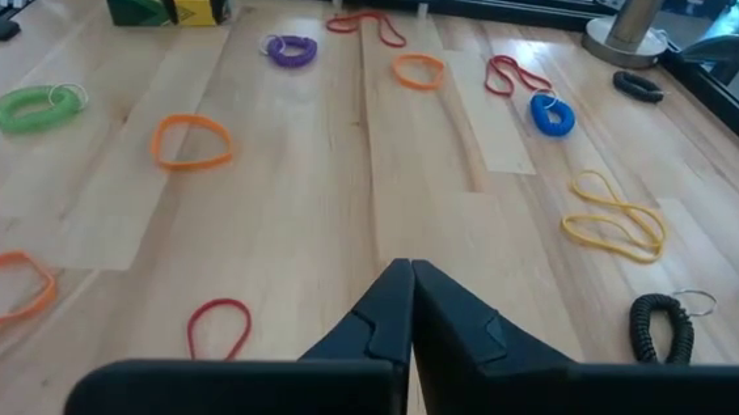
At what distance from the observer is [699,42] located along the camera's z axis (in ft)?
1.620

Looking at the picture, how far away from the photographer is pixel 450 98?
401 millimetres

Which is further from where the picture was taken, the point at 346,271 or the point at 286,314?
the point at 346,271

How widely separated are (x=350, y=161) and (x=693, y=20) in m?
4.219

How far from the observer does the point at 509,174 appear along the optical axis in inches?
13.04

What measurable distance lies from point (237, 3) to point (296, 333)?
0.419m

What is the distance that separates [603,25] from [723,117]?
0.607 feet

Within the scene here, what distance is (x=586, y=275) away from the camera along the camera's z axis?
0.885 ft

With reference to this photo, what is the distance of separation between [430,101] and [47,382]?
13.20 inches

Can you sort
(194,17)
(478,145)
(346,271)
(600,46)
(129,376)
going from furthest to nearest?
(600,46)
(194,17)
(478,145)
(346,271)
(129,376)

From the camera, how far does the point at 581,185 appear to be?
334 millimetres

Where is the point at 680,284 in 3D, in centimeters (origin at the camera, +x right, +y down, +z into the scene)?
(20.7, 5.1, 27.5)

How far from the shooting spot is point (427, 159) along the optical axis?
0.333 m

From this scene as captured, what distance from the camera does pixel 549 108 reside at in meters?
0.396

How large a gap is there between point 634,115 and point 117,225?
0.469 meters

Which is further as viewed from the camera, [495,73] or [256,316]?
[495,73]

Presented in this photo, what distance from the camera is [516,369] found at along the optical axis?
0.182 feet

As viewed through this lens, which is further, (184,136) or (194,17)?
(194,17)

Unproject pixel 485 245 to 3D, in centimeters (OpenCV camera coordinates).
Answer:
(7.6, 2.5, 27.7)

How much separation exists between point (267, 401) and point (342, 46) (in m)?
0.452

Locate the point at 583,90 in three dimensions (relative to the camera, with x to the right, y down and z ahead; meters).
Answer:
(0.231, -0.126, 0.448)

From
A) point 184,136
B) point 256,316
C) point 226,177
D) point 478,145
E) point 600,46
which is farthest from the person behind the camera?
point 600,46

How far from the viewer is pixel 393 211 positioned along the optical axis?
0.288 m
